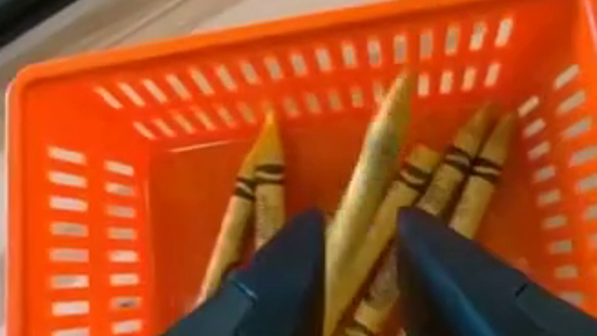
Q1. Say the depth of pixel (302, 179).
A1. 192 millimeters

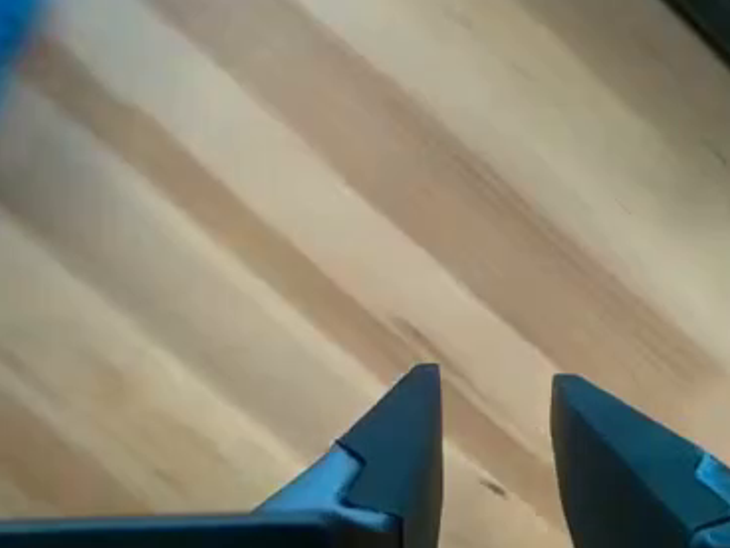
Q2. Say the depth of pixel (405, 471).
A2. 68 millimeters

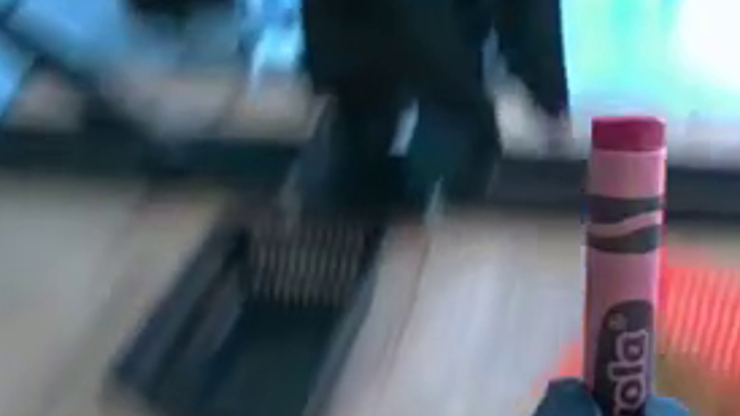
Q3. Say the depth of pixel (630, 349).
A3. 97 millimeters

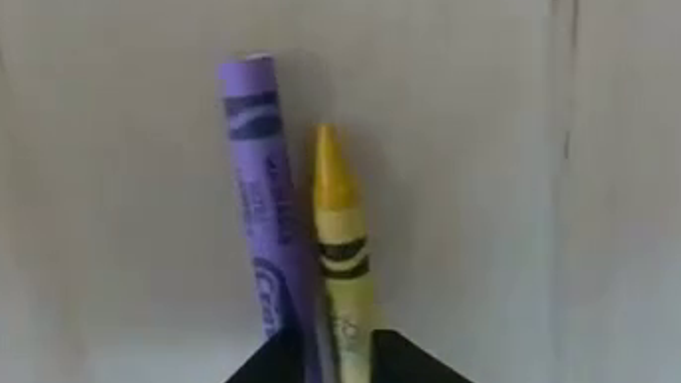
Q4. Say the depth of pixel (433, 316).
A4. 120 millimeters

